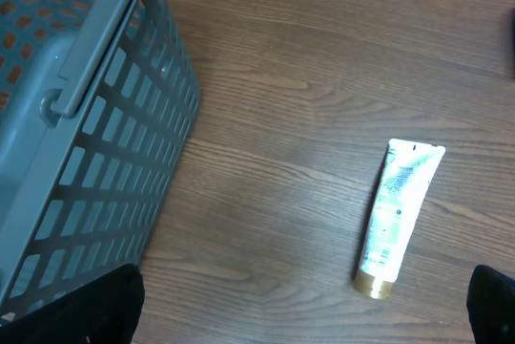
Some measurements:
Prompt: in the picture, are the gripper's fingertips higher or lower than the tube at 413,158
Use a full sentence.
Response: The gripper's fingertips are lower in the picture.

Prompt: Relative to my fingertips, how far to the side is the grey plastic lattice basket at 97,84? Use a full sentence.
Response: The lateral move that lines the hand up with the grey plastic lattice basket at 97,84 is 12.5 centimeters to the left.

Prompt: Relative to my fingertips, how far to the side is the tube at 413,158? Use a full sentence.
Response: The lateral move that lines the hand up with the tube at 413,158 is 15.2 centimeters to the right.

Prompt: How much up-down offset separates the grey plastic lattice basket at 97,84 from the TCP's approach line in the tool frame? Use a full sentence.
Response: In the gripper frame, the vertical correction needed to align with the grey plastic lattice basket at 97,84 is 3.8 centimeters up.

